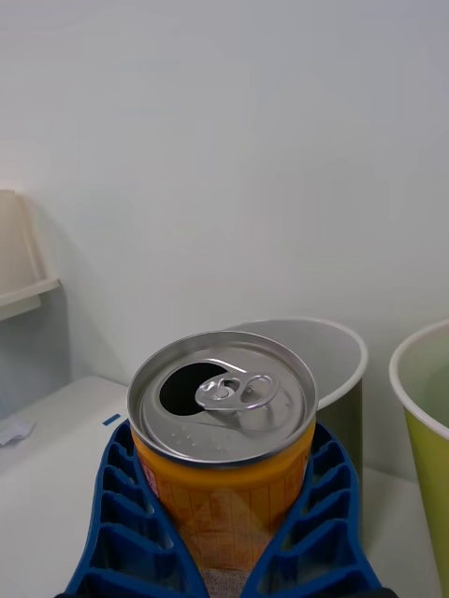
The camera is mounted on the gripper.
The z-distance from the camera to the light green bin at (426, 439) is 8.9 inches.
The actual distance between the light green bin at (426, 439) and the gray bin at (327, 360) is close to 6.4 inches.
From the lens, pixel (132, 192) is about 23.2 inches away.
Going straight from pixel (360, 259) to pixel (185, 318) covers 12.6 inches.
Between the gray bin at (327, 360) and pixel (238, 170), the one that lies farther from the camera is pixel (238, 170).
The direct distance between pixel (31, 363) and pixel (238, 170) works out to 40.9 inches.
